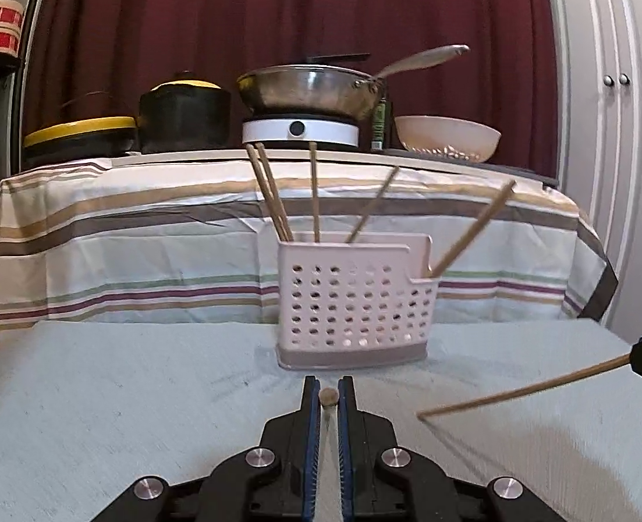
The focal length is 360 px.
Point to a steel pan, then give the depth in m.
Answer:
(312, 90), 0.628 m

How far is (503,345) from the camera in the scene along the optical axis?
1.493 feet

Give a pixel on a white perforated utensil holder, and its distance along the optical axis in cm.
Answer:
[353, 302], 38.1 cm

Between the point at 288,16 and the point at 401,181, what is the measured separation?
79.1cm

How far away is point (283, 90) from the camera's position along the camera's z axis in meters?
0.64

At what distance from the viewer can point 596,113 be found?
82.3cm

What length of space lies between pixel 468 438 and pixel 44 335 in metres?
0.57

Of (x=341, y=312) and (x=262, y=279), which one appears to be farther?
(x=262, y=279)

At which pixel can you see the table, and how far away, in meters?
[96, 390], 0.315 meters

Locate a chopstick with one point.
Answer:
(327, 400)

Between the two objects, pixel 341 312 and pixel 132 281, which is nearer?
pixel 341 312

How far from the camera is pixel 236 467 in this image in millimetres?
68

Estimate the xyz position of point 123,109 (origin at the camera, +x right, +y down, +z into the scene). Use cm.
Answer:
(-61.8, -49.4, 94.0)

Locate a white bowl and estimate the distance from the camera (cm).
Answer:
(446,137), 63.9 cm

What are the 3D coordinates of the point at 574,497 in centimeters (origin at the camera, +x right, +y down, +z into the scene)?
(20.9, 18.7, 19.0)

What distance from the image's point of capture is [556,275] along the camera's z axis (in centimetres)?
59.7

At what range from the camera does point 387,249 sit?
368 mm

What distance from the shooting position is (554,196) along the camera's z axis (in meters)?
0.62

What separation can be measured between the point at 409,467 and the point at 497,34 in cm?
132.3

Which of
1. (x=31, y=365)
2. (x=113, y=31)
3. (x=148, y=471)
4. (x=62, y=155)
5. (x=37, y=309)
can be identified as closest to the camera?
(x=148, y=471)

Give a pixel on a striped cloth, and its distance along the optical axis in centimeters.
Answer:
(126,250), 55.5 centimeters

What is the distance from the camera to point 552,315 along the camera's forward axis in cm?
60.4

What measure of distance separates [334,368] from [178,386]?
0.575ft
